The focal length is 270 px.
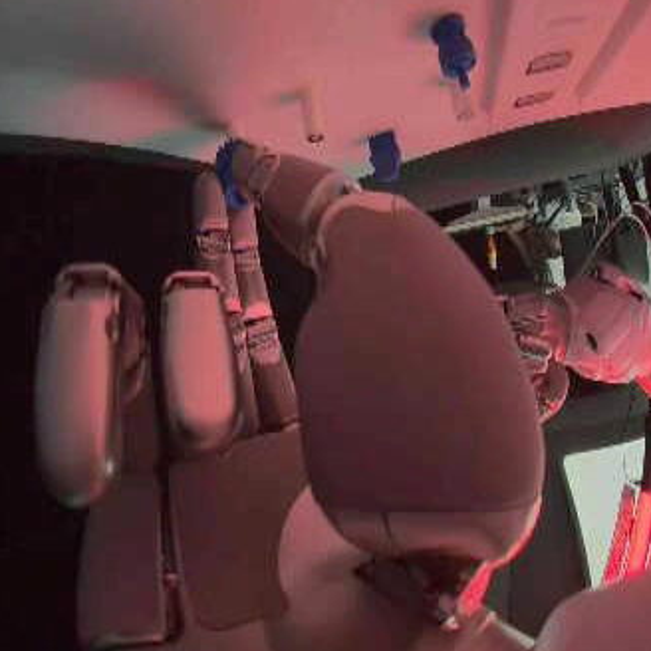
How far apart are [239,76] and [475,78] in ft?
0.371

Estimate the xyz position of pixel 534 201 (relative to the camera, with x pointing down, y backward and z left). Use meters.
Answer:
(-0.486, -1.131, -1.151)

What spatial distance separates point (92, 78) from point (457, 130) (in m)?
0.210

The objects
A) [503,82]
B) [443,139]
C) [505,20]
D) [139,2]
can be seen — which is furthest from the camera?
[443,139]

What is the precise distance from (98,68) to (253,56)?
0.173 ft

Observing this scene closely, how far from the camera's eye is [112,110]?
2.63 inches

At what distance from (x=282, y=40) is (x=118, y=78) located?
0.058 m

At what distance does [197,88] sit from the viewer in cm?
7.5

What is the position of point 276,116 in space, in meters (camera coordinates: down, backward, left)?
(-0.080, -0.109, 0.023)

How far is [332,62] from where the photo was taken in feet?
0.265

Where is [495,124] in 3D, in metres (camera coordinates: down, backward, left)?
(-0.111, -0.149, -0.127)

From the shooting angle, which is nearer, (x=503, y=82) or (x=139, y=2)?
(x=139, y=2)

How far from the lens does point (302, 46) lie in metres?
0.070

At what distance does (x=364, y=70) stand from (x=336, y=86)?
0.014m

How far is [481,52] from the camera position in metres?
0.079

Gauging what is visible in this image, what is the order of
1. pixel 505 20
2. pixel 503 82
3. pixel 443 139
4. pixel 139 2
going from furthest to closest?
pixel 443 139
pixel 503 82
pixel 505 20
pixel 139 2

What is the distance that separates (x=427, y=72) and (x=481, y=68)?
0.028 meters

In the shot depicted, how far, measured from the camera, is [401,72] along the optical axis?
9.3 cm

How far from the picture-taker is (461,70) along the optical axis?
0.069 meters

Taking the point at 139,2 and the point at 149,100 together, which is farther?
the point at 149,100

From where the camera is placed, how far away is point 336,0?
0.176 feet

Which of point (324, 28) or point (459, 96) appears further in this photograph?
point (459, 96)

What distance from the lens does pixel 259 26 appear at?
0.188ft
